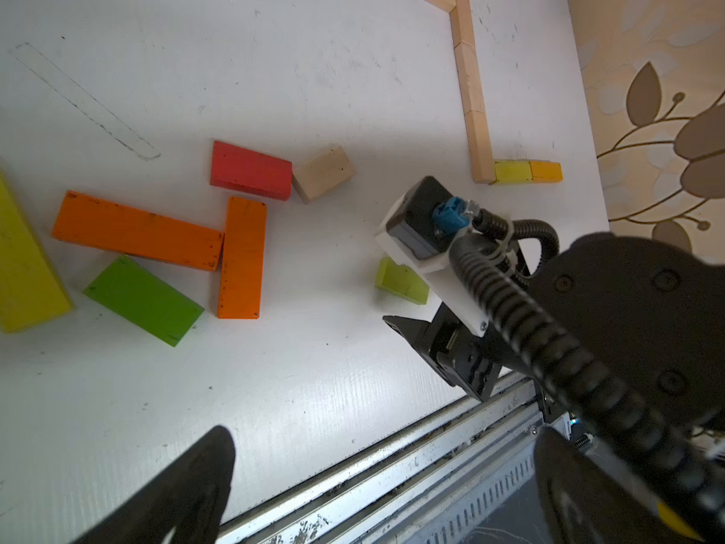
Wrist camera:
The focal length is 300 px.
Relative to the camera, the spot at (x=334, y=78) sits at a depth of 31.3 cm.
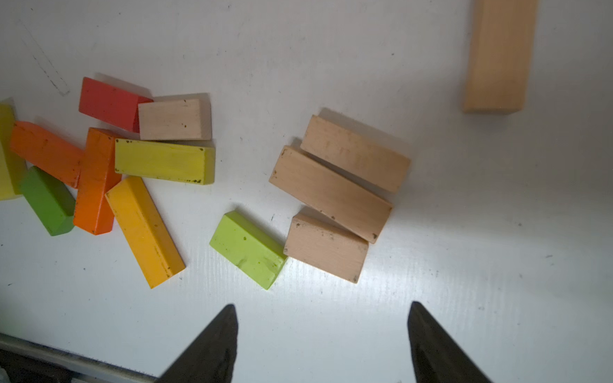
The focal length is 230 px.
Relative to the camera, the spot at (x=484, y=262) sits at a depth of 17.0 cm.
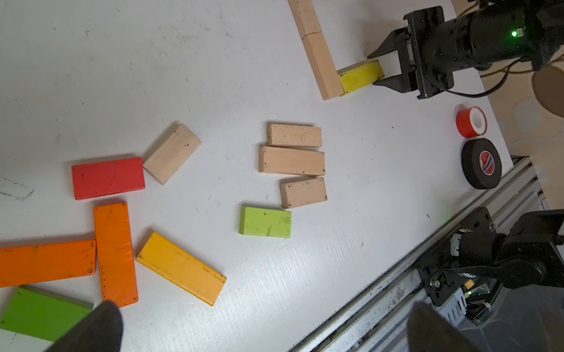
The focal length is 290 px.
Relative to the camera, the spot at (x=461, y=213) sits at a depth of 52.0 cm.
